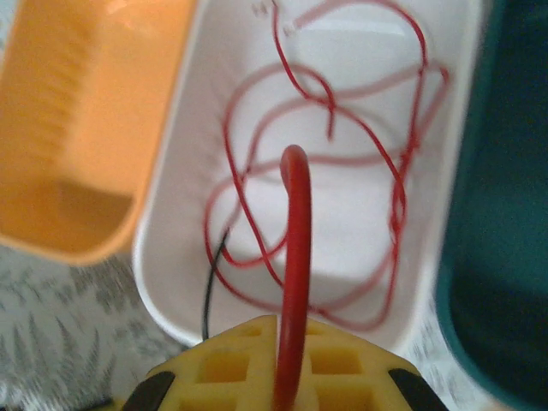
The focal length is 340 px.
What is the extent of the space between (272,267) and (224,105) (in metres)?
0.13

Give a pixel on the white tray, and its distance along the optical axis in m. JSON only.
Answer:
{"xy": [163, 257], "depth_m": 0.214}

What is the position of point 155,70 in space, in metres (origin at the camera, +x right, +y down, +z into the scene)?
(-0.105, -0.117, 0.289)

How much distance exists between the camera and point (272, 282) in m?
0.24

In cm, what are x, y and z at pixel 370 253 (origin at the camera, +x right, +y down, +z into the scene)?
(6.2, 3.2, 22.1)

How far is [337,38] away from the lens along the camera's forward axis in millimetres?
248

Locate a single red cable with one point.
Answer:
(295, 257)

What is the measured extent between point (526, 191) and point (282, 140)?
161mm

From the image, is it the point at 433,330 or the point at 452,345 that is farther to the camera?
the point at 433,330

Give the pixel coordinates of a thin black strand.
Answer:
[209, 287]

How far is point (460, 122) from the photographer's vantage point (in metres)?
0.16

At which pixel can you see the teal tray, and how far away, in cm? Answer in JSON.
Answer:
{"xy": [497, 214], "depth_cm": 20.4}

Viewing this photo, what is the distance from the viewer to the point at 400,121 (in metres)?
0.23

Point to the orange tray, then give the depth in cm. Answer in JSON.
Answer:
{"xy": [77, 120], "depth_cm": 30.3}

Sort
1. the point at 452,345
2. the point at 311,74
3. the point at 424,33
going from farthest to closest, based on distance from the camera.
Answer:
the point at 311,74 → the point at 424,33 → the point at 452,345

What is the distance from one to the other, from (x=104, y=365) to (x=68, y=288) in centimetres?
7.3

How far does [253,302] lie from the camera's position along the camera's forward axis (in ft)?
0.78

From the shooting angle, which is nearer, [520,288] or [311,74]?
[520,288]

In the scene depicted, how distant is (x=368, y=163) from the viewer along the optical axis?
230mm

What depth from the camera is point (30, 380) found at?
0.28 metres

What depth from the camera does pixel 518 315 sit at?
19.4 centimetres

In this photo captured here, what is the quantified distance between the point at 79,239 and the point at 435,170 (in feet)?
0.85
